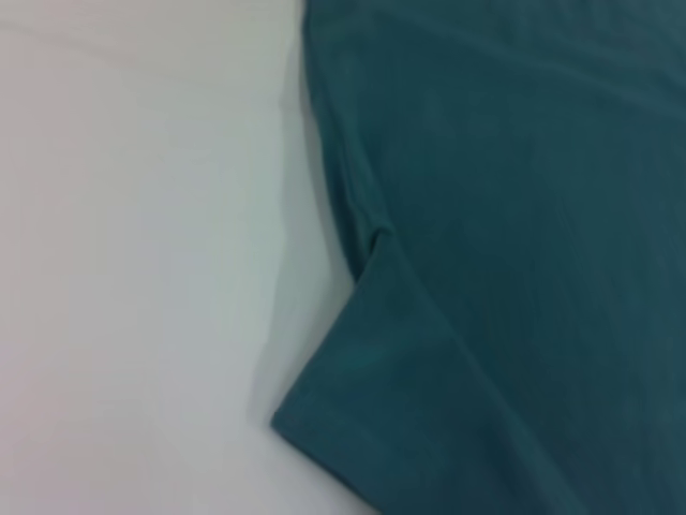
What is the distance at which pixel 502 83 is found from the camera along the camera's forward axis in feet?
1.215

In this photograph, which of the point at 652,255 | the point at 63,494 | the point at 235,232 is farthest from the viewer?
the point at 652,255

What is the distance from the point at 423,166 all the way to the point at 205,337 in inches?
5.49

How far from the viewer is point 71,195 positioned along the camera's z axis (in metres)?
0.233

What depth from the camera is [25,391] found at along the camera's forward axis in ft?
0.633

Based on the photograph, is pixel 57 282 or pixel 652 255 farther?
pixel 652 255

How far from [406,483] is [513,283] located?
108mm

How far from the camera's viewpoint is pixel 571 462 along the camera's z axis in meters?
0.244

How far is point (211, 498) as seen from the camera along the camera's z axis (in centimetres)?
19.3

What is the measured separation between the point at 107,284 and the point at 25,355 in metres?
0.034

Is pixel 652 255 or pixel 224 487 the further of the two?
pixel 652 255

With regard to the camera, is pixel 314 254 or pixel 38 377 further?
pixel 314 254

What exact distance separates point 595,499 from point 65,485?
179mm

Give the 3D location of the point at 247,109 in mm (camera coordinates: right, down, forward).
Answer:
(-39, -67, 289)

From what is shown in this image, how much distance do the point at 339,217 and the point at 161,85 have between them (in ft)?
0.308

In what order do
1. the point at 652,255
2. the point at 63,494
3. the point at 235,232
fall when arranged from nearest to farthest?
the point at 63,494 < the point at 235,232 < the point at 652,255

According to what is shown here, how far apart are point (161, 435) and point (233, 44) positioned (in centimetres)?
19.1

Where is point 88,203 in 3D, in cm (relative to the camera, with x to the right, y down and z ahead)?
(-8.8, -2.0, 23.4)

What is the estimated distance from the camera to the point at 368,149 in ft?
0.978

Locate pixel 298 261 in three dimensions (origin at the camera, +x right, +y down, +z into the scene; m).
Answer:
(-0.014, 0.000, 0.253)

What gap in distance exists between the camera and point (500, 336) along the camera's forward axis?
0.869ft

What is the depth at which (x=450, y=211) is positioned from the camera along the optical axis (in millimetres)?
295

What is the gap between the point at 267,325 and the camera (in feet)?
0.761
